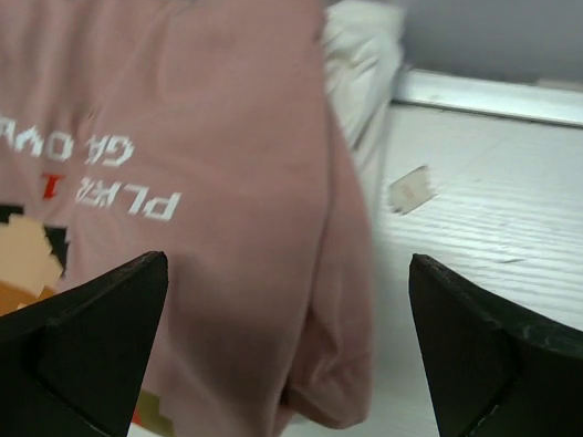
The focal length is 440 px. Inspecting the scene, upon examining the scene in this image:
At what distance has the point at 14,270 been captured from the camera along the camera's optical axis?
8.75 inches

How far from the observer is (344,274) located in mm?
183

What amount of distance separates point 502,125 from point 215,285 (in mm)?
194

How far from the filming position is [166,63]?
0.196m

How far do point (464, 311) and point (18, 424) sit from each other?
0.090 meters

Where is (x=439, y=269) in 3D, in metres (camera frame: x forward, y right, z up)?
(0.122, 0.042, -0.014)

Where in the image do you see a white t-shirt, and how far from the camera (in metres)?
(363,44), 0.209 metres

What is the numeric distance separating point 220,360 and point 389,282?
130mm

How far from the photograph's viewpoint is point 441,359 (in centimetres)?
11.3

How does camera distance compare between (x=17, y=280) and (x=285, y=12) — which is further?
(x=17, y=280)

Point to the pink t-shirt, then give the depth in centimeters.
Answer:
(177, 133), 18.9 centimeters

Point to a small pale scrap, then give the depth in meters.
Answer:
(409, 188), 0.265 meters

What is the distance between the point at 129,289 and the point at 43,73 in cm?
14.1

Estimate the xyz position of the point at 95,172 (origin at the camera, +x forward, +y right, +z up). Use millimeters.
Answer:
(196, -88, 21)

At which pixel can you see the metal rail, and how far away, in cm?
(531, 100), 26.0 cm

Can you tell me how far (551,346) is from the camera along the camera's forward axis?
0.069 meters

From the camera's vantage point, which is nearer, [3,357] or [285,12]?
[3,357]

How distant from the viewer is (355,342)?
18.6cm

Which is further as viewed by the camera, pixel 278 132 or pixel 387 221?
pixel 387 221

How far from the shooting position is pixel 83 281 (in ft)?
0.657

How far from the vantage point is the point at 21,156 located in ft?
0.670
